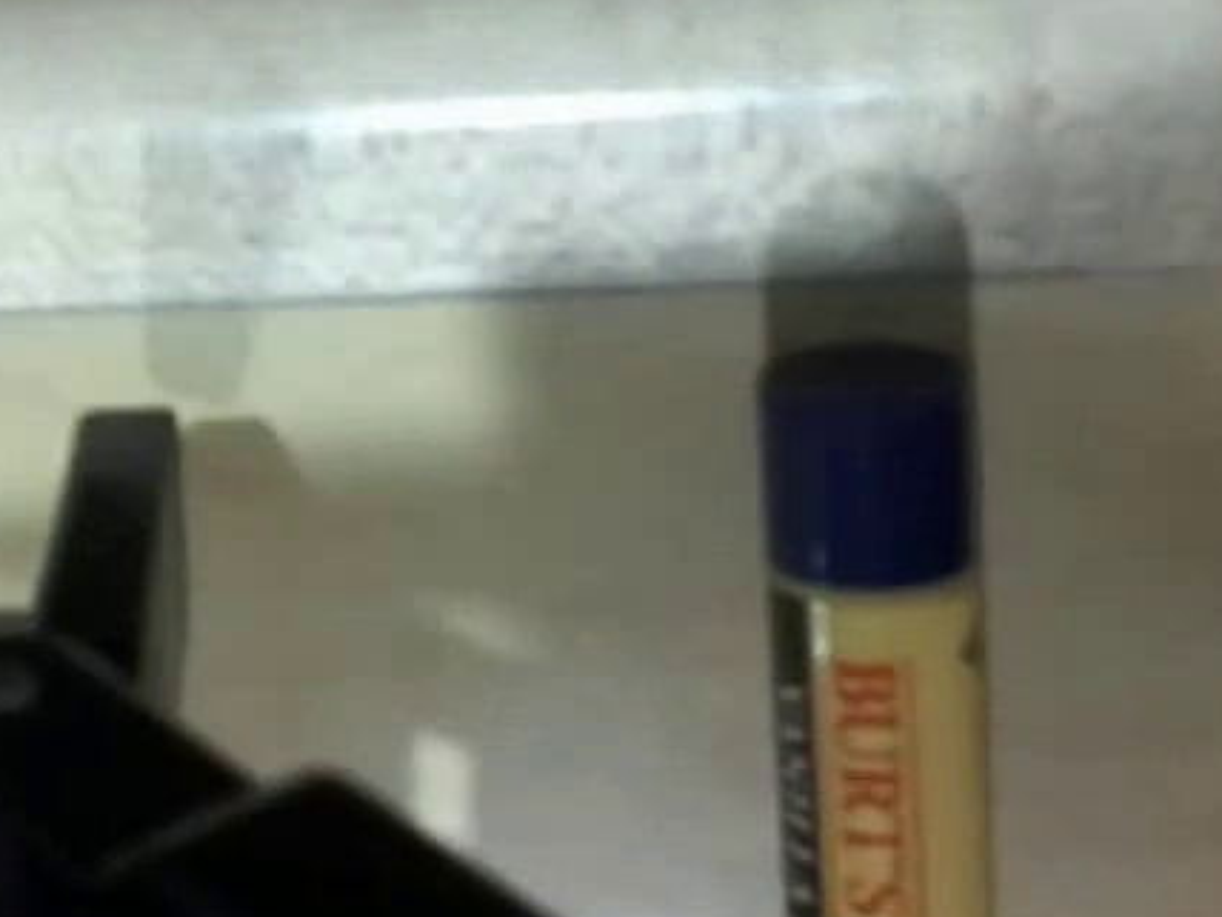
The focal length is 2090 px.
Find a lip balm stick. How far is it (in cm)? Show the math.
Pixel: (872, 718)
Edges: (773, 646), (984, 636)
Size in the image = √((984 − 773)² + (646 − 636)²) = 211 px
True size ≈ 1.6 cm
Distance = focal length × true size ÷ size in the image = 2090 × 1.6 ÷ 211 = 15.8 cm
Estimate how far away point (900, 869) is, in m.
0.166
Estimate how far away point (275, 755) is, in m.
0.185
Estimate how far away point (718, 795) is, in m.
0.179
